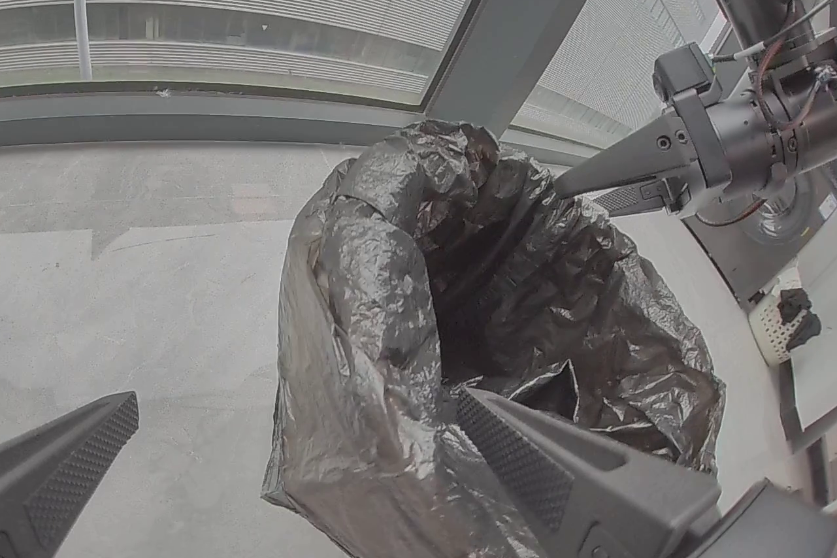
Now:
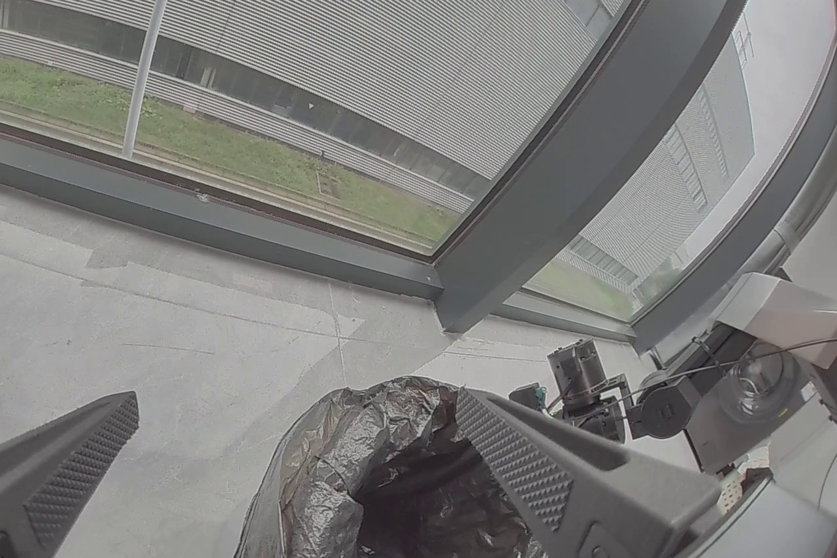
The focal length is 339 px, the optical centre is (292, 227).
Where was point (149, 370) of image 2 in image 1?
[148, 267]
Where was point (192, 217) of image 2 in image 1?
[157, 113]
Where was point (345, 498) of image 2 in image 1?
[393, 228]
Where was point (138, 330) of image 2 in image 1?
[128, 232]
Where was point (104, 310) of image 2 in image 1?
[89, 223]
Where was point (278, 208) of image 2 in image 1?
[246, 86]
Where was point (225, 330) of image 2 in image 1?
[221, 211]
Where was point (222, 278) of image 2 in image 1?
[205, 164]
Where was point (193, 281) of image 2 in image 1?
[175, 175]
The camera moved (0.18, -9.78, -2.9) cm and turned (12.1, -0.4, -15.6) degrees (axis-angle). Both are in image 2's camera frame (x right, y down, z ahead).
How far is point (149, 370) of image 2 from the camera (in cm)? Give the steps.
Same point in image 1: (148, 267)
Lens distortion: too large to triangulate
Depth ≈ 36.7 cm
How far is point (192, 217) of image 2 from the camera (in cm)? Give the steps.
Same point in image 1: (157, 113)
Lens distortion: too large to triangulate
Depth ≈ 51.7 cm
